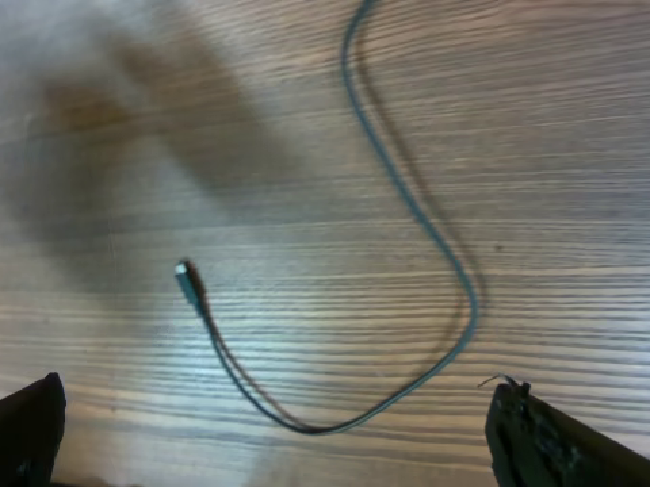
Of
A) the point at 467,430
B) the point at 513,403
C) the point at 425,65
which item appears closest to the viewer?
the point at 513,403

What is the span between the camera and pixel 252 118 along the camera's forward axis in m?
0.251

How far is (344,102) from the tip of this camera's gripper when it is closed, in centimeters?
18.2

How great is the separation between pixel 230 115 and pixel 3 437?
214 millimetres

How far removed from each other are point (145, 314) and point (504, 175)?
261 millimetres

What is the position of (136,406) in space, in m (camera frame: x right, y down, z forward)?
(-0.165, 0.142, 0.366)

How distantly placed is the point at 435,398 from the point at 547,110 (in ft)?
0.600

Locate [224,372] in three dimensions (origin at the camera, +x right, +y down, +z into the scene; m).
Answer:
(-0.077, 0.098, 0.327)

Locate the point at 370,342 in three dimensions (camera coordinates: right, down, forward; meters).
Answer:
(0.028, 0.064, 0.289)

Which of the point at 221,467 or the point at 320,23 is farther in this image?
the point at 221,467

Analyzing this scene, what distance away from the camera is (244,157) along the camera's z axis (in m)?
0.260

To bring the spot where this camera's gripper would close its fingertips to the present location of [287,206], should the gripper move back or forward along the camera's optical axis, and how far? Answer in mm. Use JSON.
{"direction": "forward", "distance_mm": 172}

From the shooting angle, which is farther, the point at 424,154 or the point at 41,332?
the point at 41,332

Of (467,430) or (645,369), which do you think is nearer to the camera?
(645,369)

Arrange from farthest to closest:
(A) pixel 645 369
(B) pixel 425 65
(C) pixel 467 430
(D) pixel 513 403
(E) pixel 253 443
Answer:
(E) pixel 253 443, (C) pixel 467 430, (A) pixel 645 369, (B) pixel 425 65, (D) pixel 513 403

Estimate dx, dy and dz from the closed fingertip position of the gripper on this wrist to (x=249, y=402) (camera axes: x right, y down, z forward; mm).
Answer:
(-48, 87, 238)

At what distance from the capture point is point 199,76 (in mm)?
248

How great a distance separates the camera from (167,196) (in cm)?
28.2

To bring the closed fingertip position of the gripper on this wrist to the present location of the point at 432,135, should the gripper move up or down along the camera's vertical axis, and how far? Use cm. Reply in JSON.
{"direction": "up", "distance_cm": 9.0}

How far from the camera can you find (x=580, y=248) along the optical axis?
9.44 inches

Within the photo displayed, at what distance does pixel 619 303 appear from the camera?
0.246m

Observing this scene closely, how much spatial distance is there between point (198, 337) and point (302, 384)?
0.084 m

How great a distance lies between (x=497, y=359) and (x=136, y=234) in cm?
24.8

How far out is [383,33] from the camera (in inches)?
8.72

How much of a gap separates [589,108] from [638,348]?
0.132 metres

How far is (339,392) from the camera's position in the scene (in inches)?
12.18

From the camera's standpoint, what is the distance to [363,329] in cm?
28.6
